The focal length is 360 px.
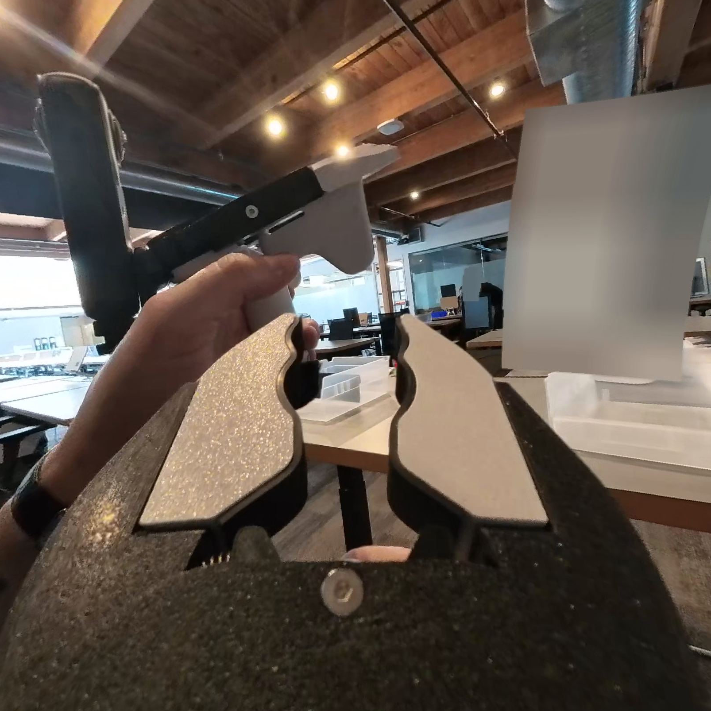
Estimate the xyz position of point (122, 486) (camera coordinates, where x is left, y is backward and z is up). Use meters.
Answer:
(0.044, -0.068, -0.024)

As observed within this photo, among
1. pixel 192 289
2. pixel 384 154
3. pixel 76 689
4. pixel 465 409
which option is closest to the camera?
pixel 76 689

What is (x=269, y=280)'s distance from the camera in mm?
160

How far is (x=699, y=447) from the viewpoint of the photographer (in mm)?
418

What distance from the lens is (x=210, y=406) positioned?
0.282 feet

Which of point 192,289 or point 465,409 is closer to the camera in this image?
point 465,409

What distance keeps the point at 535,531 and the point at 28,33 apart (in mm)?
4172

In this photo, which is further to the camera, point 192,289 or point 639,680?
point 192,289

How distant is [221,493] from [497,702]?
1.97 inches

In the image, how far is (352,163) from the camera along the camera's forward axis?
17.9 cm

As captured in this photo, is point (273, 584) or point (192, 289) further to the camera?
point (192, 289)

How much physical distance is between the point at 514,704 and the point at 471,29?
14.511 ft

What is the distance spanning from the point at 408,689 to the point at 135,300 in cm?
19.0

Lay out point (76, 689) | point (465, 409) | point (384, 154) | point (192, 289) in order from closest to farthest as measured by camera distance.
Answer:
point (76, 689)
point (465, 409)
point (192, 289)
point (384, 154)

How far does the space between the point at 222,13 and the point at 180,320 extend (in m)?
3.708

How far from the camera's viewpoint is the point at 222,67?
10.344 ft

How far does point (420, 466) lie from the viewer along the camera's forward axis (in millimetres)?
73

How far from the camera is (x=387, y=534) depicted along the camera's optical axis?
1.708 metres

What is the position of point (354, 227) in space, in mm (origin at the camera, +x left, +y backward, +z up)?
(1, -192, 71)

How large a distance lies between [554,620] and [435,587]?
0.015 meters

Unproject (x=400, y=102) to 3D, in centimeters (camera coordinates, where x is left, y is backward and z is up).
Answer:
(-47.1, -365.7, 269.5)

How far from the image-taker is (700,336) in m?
0.840

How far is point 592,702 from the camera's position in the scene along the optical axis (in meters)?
0.043
